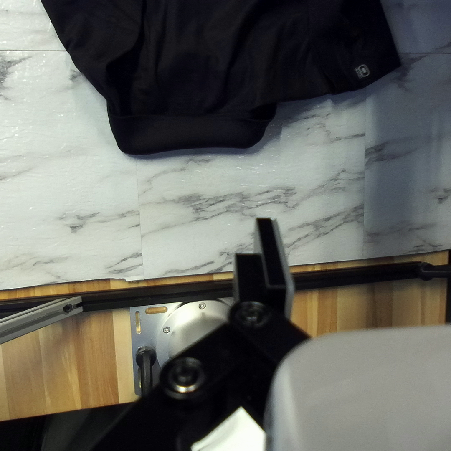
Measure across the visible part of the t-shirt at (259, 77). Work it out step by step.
Physical size ≈ 36.1 cm
Edge pixels: (86, 77), (380, 77)
Apparent size = 380 − 86 = 294 px
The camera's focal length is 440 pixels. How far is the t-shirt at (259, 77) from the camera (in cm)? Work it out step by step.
Distance from the camera = focal length × physical size / apparent size = 440 × 36.1 / 294 = 54.0 cm
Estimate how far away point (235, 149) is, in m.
0.557
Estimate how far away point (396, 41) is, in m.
0.579
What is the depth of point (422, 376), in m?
0.069
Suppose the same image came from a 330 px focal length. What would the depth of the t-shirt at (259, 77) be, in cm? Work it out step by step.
Distance from the camera = focal length × physical size / apparent size = 330 × 36.1 / 294 = 40.5 cm
